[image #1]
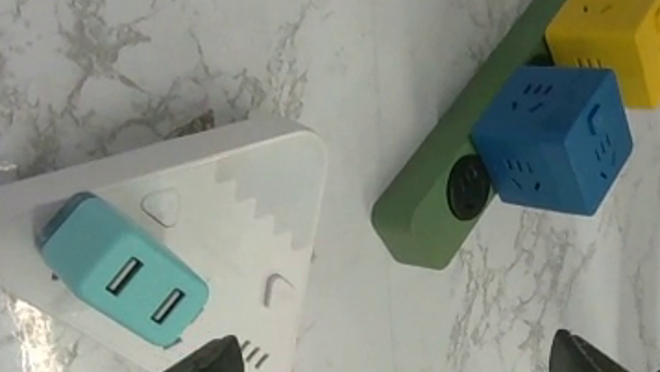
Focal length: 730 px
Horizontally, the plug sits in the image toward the left.
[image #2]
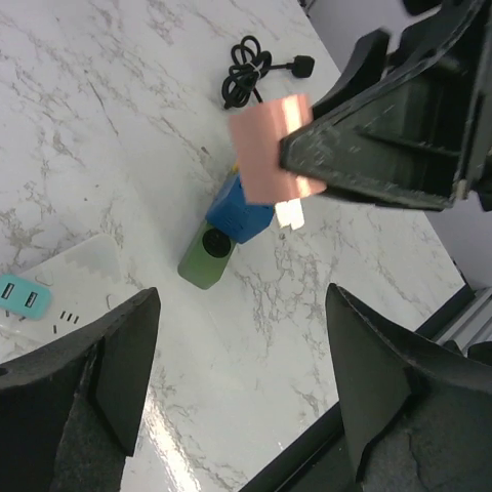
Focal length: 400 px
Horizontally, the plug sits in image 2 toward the left.
